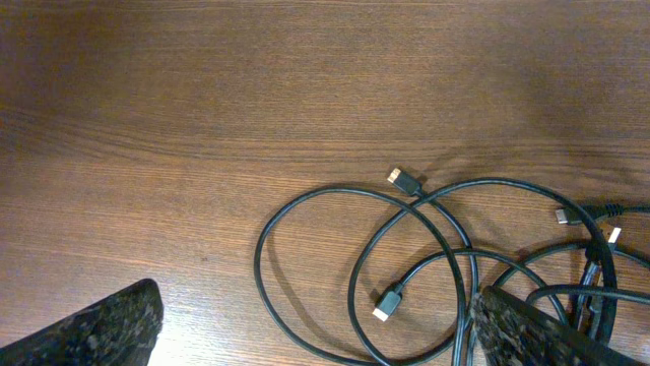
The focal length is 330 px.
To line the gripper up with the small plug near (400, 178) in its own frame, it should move 6.6cm right and 5.1cm down.
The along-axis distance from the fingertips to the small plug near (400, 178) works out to 19.1cm.
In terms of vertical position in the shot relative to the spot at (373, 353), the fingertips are further up.
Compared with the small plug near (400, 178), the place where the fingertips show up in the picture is lower.
